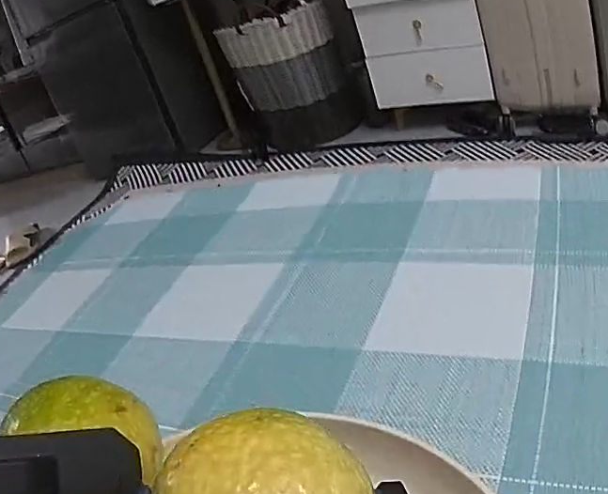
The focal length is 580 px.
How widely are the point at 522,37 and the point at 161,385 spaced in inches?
58.48

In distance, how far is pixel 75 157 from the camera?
2.572m

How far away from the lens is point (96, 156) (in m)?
2.299

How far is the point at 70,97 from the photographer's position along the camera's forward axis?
2.170 m

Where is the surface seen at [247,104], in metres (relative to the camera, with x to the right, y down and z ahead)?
(-0.200, -0.533, 2.098)

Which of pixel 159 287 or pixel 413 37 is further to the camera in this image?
pixel 413 37

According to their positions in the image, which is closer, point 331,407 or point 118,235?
point 331,407

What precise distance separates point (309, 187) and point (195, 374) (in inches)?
8.52

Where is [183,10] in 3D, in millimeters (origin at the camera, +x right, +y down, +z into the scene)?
(-419, -888, 1979)

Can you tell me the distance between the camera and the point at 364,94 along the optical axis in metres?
1.885

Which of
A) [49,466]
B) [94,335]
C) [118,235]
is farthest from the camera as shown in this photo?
[118,235]

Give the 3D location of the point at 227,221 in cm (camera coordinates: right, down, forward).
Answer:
(-6.2, -2.2, 47.3)

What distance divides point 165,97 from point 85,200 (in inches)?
22.17

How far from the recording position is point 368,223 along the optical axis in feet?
1.326

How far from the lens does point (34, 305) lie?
0.453 metres

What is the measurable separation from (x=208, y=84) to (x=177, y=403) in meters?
1.974

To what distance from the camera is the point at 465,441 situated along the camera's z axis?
22.3 centimetres

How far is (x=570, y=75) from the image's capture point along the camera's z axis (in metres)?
1.445

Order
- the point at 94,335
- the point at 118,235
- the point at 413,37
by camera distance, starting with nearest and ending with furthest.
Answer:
the point at 94,335, the point at 118,235, the point at 413,37

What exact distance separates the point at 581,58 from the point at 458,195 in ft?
4.253

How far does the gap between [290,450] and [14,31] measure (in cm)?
252.7

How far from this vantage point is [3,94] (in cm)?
251.8

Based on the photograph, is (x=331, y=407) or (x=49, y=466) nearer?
(x=49, y=466)
